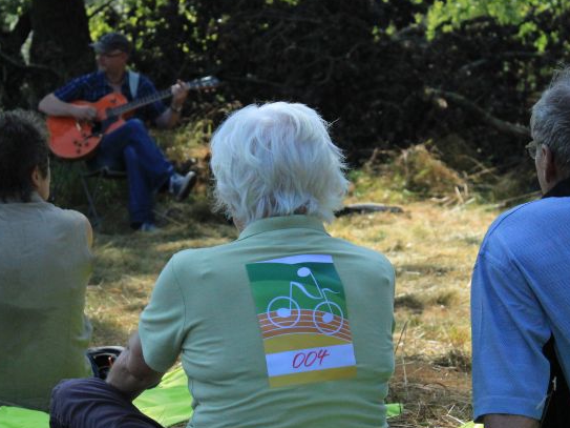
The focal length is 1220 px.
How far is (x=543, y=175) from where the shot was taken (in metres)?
2.72

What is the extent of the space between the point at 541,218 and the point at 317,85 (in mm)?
9464

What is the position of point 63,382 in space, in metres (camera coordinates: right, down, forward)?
(-0.57, 0.44, 3.16)

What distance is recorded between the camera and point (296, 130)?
8.72ft

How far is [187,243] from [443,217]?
2218mm

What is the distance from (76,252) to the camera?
4.11 meters

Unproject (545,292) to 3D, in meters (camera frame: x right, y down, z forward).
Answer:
(0.54, 0.16, 2.52)

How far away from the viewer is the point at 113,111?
9583 mm

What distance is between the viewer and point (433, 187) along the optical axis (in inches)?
439

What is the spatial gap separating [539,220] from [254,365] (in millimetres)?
669

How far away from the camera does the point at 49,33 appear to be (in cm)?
1243

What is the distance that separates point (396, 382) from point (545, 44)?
8586mm

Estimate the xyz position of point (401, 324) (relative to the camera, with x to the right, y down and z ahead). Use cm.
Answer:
(58, 55, 607)

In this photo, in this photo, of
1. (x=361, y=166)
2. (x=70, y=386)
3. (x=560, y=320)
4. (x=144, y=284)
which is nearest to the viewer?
(x=560, y=320)

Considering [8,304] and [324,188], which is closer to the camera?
[324,188]

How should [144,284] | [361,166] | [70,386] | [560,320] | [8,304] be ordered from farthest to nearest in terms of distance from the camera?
[361,166]
[144,284]
[8,304]
[70,386]
[560,320]

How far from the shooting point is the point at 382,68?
12.0 meters

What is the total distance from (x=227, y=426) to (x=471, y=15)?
14.1 m

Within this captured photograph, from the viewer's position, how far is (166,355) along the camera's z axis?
267 cm

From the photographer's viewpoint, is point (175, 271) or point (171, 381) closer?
point (175, 271)

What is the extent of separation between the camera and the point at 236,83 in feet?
40.1

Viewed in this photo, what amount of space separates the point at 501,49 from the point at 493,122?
2.94 feet

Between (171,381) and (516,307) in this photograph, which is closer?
(516,307)
